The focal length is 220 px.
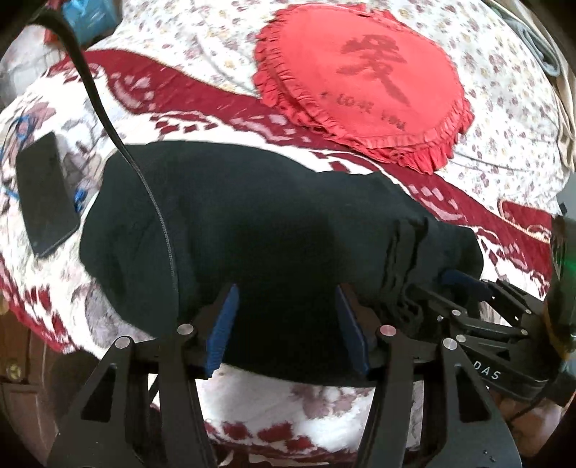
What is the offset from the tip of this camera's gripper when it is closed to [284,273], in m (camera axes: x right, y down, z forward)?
(0.000, -0.010, 0.020)

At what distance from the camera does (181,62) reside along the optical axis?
0.328 meters

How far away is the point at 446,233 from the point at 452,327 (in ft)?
0.360

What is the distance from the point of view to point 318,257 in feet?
0.520

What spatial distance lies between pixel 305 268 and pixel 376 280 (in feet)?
0.192

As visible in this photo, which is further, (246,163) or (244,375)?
(246,163)

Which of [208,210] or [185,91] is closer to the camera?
[208,210]

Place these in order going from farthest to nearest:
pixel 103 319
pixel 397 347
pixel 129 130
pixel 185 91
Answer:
pixel 185 91
pixel 129 130
pixel 103 319
pixel 397 347

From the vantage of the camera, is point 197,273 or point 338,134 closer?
point 197,273

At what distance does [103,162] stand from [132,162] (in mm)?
137

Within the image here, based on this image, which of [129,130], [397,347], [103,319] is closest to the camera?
[397,347]

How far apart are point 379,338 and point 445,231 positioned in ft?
0.550

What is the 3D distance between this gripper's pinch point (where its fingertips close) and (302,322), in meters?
0.029

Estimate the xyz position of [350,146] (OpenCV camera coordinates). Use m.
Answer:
(0.089, -0.123, 0.277)

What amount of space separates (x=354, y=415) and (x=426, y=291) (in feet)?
0.397

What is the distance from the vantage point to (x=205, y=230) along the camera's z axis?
0.484 ft

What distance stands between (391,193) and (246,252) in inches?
6.26

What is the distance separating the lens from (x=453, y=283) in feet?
0.548

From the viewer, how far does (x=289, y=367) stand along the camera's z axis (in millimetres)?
131

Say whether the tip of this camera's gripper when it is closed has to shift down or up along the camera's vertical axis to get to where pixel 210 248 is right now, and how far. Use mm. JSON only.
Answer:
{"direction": "up", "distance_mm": 27}

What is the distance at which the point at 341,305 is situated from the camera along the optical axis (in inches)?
4.15

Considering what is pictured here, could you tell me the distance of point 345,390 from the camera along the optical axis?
0.469 feet

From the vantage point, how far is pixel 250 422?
0.128 metres

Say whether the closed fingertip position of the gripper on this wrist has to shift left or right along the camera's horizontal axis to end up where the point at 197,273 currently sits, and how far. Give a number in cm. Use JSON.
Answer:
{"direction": "left", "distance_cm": 5.7}

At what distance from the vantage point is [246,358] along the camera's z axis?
0.422 ft

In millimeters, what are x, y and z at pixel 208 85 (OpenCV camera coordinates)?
(-138, -270, 316)

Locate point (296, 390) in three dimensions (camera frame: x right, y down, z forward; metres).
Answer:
(0.008, 0.118, 0.141)
